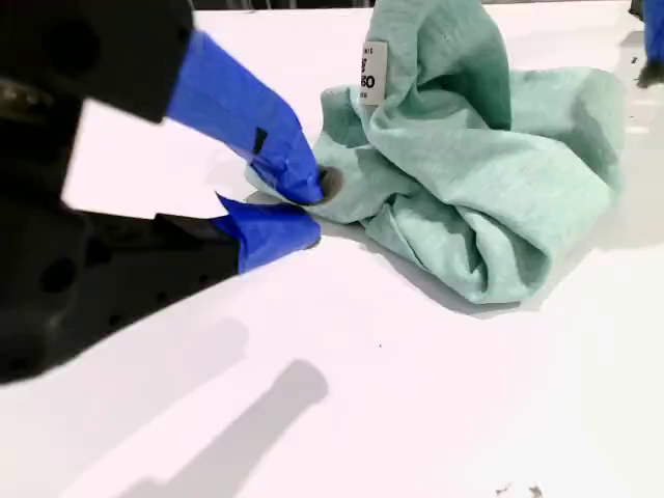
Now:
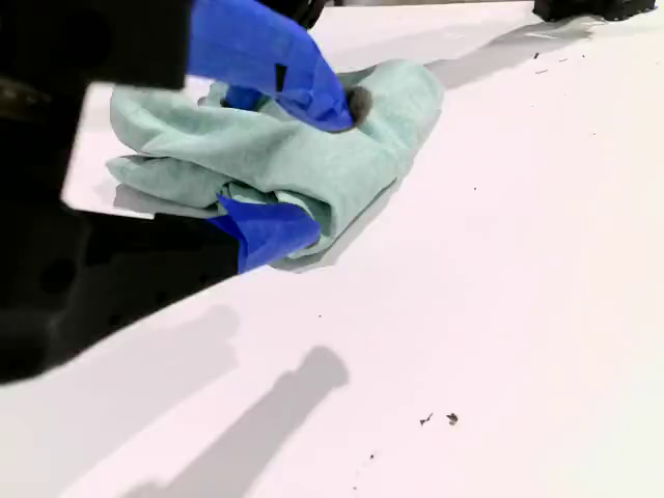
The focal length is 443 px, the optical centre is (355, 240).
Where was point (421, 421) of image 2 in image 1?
out of view
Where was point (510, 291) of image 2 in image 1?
[631, 351]
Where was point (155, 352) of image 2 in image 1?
[220, 371]
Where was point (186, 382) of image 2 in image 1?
[248, 411]
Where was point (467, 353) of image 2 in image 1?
[573, 426]
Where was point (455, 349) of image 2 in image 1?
[558, 418]
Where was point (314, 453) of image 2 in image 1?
out of view
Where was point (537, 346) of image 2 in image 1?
out of view
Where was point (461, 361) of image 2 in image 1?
[565, 436]
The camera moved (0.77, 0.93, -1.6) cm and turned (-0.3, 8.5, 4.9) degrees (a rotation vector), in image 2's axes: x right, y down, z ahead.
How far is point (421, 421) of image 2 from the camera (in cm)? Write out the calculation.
Same point in image 1: out of view, so can't triangulate
Estimated depth ≈ 13.0 cm
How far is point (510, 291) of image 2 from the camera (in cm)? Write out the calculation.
Same point in image 1: (631, 351)
Lens distortion: too large to triangulate
Estimated depth ≈ 16.6 cm
